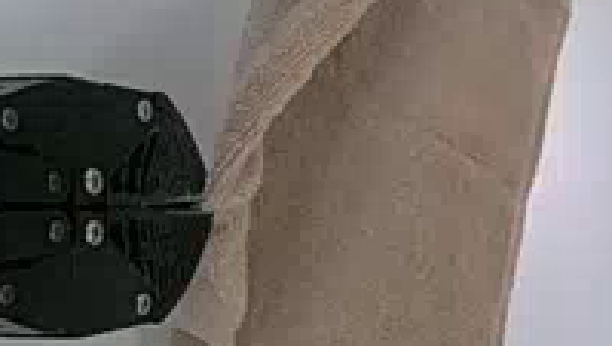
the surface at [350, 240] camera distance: 14.2 inches
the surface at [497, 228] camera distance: 16.1 inches
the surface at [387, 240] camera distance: 14.5 inches
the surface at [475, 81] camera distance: 17.7 inches
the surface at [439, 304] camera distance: 14.4 inches
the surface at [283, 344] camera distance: 12.7 inches
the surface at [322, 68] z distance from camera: 15.6 inches
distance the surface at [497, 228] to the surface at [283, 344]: 6.5 inches
